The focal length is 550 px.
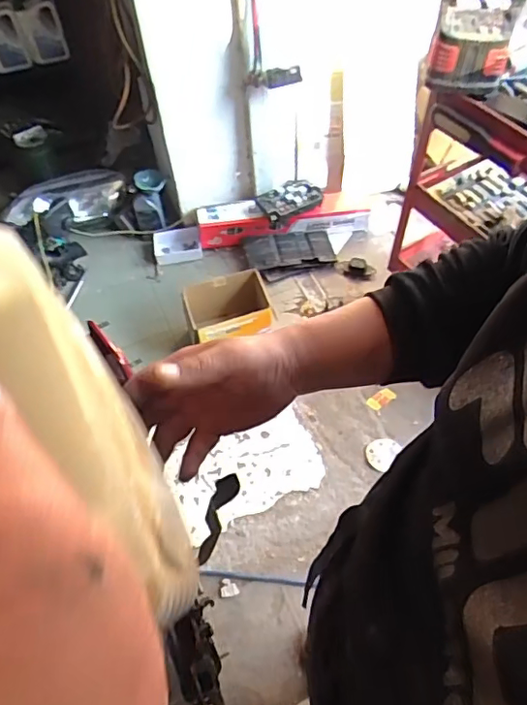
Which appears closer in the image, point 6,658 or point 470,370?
point 6,658

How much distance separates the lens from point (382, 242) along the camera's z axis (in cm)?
216.3

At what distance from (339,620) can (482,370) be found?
19.8 cm

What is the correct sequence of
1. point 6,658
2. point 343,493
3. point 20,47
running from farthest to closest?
point 20,47 → point 343,493 → point 6,658

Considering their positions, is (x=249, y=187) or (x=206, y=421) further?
(x=249, y=187)

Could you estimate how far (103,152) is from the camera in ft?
8.410

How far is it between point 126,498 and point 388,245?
209.3 cm

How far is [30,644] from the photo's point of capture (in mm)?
98

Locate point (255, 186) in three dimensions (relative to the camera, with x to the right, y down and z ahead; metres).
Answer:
(-0.032, -0.670, 2.219)

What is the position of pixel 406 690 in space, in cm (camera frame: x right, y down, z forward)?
(8.3, 19.5, 31.2)

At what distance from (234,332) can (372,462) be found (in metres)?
0.594

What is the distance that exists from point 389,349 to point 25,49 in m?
2.293

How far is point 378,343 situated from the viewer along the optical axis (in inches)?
19.17

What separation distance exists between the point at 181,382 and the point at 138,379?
0.213 ft

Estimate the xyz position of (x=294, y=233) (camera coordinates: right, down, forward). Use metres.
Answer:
(0.123, -0.478, 2.192)

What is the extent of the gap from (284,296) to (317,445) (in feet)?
2.040

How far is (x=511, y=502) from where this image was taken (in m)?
0.251

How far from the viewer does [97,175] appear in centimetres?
221.0

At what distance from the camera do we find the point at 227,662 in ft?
4.361

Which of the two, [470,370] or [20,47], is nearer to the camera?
[470,370]

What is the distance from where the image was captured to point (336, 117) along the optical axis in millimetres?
2208

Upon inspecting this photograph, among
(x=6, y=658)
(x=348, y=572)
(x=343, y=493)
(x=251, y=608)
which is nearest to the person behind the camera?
(x=6, y=658)

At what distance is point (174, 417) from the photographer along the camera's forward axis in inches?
19.60
